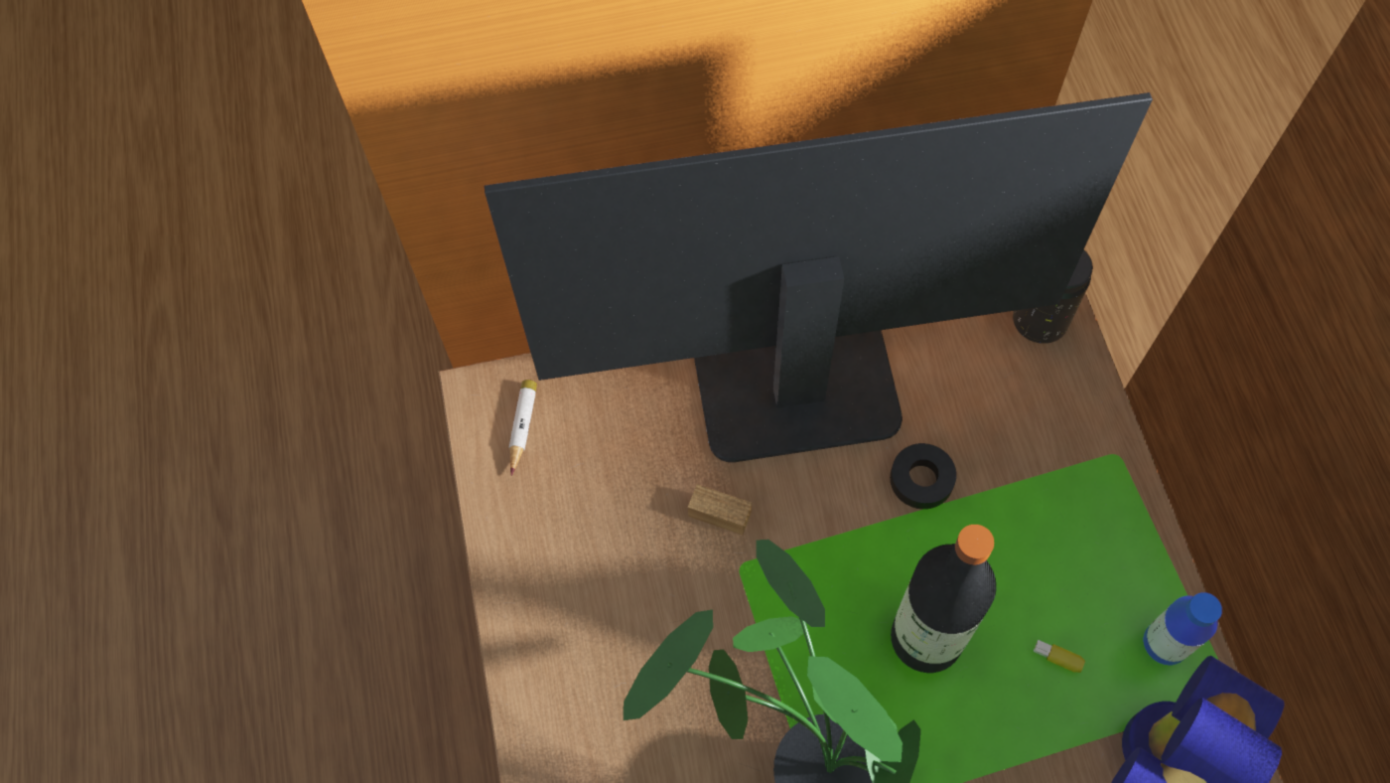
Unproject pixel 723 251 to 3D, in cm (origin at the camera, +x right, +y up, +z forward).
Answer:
(2.6, 12.9, 122.8)

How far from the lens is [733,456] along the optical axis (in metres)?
1.470

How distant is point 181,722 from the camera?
2278mm

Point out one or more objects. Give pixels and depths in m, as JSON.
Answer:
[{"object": "marker", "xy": [521, 421], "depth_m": 1.485}, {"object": "block", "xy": [719, 509], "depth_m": 1.422}]

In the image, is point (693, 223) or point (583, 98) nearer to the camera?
point (693, 223)

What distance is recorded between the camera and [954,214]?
1.231 meters

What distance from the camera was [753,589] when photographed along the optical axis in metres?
1.412

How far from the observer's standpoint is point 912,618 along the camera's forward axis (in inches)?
49.53

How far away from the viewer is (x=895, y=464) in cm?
145.1

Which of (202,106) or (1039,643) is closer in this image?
(1039,643)

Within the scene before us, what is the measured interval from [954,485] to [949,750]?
28.1 centimetres

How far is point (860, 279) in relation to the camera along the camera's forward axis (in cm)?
131.5

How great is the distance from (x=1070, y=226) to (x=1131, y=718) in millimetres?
498

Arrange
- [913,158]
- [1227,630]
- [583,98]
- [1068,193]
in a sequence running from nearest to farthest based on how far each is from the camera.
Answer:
[913,158], [1068,193], [583,98], [1227,630]

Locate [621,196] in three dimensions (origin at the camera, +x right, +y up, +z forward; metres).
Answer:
(-0.063, 0.165, 1.123)

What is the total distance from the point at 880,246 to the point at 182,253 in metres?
1.883

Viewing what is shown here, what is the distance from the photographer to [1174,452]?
195.4cm

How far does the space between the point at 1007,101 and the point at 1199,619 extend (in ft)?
2.066
